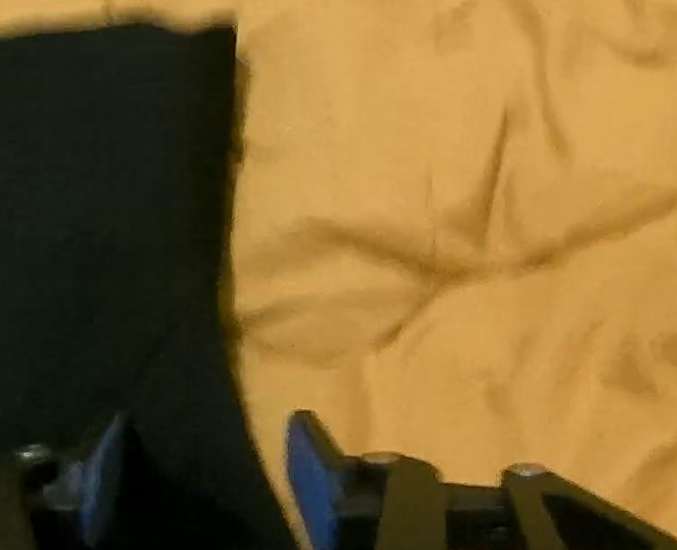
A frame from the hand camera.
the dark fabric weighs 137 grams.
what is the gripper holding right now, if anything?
nothing that i can see

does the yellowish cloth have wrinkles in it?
yes, it has several creases and folds.

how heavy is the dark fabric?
137 grams

Hey, which is nearer the camera, the point at <312, 445> or the point at <75, 232>?
the point at <312, 445>

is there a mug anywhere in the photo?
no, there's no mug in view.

Give the 3D distance separating the spot near <575, 112> and the point at <298, 364>. Round it. Say it as you would aloud.
fourteen centimetres

Quick one: depth of the spot near <575, 112>? Round it. Say it as you would aloud.
twenty-four centimetres

